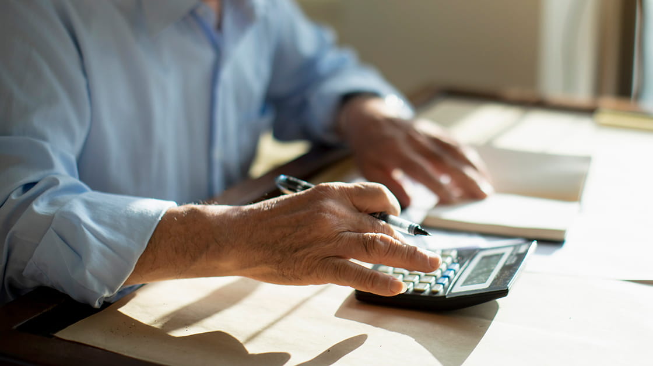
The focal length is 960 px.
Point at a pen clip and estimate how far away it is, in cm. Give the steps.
Pixel: (291, 184)
Edge pixels: (274, 181), (314, 186)
Apparent span = √((314 − 274)² + (186 − 181)²) = 40 px
Physical span ≈ 3.0 cm
Distance = focal length × physical span / apparent span = 960 × 3.0 / 40 = 72.0 cm
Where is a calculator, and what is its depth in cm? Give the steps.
Pixel: (458, 278)
Edge pixels: (357, 298), (534, 250)
Apparent span = √((534 − 357)² + (298 − 250)²) = 183 px
Physical span ≈ 12.4 cm
Distance = focal length × physical span / apparent span = 960 × 12.4 / 183 = 65.0 cm
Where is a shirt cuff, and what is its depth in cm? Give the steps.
Pixel: (94, 244)
Edge pixels: (41, 283), (169, 201)
Apparent span = √((169 − 41)² + (283 − 201)²) = 152 px
Physical span ≈ 9.9 cm
Distance = focal length × physical span / apparent span = 960 × 9.9 / 152 = 62.5 cm
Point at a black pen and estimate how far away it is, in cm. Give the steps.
Pixel: (389, 218)
Edge pixels: (274, 179), (429, 234)
Apparent span = √((429 − 274)² + (234 − 179)²) = 164 px
Physical span ≈ 12.2 cm
Distance = focal length × physical span / apparent span = 960 × 12.2 / 164 = 71.4 cm
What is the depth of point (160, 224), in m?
0.64
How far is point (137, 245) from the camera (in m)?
0.63
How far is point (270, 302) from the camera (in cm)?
65.6
